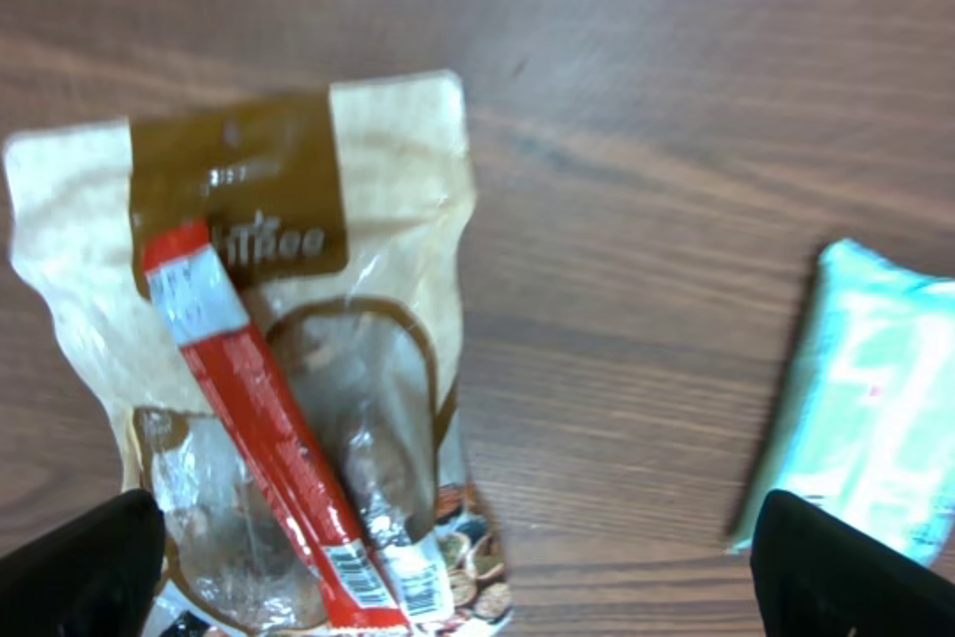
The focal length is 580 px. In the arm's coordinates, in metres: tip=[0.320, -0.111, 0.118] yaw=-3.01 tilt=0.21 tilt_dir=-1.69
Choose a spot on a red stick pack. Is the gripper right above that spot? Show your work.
Red stick pack: pixel (225, 351)
Spot straight below the gripper: (429, 334)
Error right in the image ≈ -0.063 m
Error up in the image ≈ 0.002 m
Image right, in the arm's axes = (cos(yaw), sin(yaw)) = (cos(-3.01), sin(-3.01)) = (-0.991, -0.131)
Image up, in the arm's axes = (-sin(yaw), cos(yaw)) = (0.131, -0.991)
Move = error right * image right + error up * image up = -0.063 * (-0.991, -0.131) + 0.002 * (0.131, -0.991) = (0.063, 0.006) m
Target = tip + move = (0.320, -0.111) + (0.063, 0.006) = (0.383, -0.105) m
Distance to move = sqrt(0.063^2 + 0.006^2) = 0.063 m
Lined up (within 0.02 m)? 0.063 >= 0.02, so no
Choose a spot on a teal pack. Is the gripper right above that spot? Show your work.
Teal pack: pixel (893, 409)
Spot straight below the gripper: (429, 334)
Error right in the image ≈ 0.173 m
Error up in the image ≈ -0.026 m
Image right, in the arm's axes = (cos(yaw), sin(yaw)) = (cos(-3.01), sin(-3.01)) = (-0.991, -0.131)
Image up, in the arm's axes = (-sin(yaw), cos(yaw)) = (0.131, -0.991)
Move = error right * image right + error up * image up = 0.173 * (-0.991, -0.131) + (-0.026) * (0.131, -0.991) = (-0.175, 0.003) m
Target = tip + move = (0.320, -0.111) + (-0.175, 0.003) = (0.145, -0.108) m
Distance to move = sqrt((-0.175)^2 + 0.003^2) = 0.175 m
Lined up (within 0.02 m)? 0.175 >= 0.02, so no
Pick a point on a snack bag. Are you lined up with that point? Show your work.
Snack bag: pixel (319, 177)
Spot straight below the gripper: (429, 334)
Error right in the image ≈ -0.037 m
Error up in the image ≈ 0.054 m
Image right, in the arm's axes = (cos(yaw), sin(yaw)) = (cos(-3.01), sin(-3.01)) = (-0.991, -0.131)
Image up, in the arm's axes = (-sin(yaw), cos(yaw)) = (0.131, -0.991)
Move = error right * image right + error up * image up = -0.037 * (-0.991, -0.131) + 0.054 * (0.131, -0.991) = (0.044, -0.049) m
Target = tip + move = (0.320, -0.111) + (0.044, -0.049) = (0.364, -0.160) m
Distance to move = sqrt(0.044^2 + (-0.049)^2) = 0.066 m
Lined up (within 0.02 m)? 0.066 >= 0.02, so no
